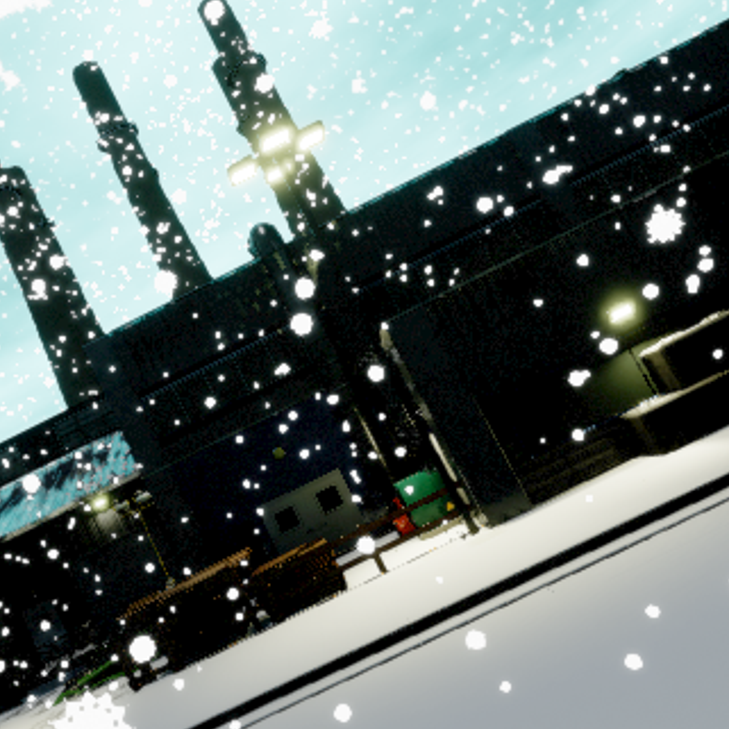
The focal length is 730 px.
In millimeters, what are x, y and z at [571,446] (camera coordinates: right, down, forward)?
(4243, 1814, 16729)

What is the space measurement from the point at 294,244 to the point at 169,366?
597 cm

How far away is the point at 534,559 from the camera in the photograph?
11.9m

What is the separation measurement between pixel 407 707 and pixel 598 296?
1104 centimetres

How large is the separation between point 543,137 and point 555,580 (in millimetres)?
18718

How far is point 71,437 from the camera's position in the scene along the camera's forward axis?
1322 inches

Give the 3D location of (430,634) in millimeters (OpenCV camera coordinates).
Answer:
(891, 4082, 11123)

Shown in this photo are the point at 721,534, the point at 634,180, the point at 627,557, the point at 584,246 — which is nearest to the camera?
the point at 721,534

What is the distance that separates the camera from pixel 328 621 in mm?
14174

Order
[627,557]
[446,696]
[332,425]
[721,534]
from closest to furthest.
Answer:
[446,696] < [721,534] < [627,557] < [332,425]

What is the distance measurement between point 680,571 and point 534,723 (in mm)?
3435

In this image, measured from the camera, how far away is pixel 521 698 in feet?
25.7

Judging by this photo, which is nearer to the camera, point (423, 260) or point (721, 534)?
point (721, 534)

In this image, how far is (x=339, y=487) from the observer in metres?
24.1

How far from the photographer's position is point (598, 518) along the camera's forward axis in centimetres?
1290

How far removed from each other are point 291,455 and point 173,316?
626cm

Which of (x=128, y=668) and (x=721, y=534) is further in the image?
(x=128, y=668)

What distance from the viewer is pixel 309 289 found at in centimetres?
609

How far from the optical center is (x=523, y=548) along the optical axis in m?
13.1

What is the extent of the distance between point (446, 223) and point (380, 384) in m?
6.49

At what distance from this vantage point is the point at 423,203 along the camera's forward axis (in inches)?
1011

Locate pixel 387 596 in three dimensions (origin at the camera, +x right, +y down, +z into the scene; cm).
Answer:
(32, 447, 1408)

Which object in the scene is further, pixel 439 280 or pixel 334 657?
pixel 439 280
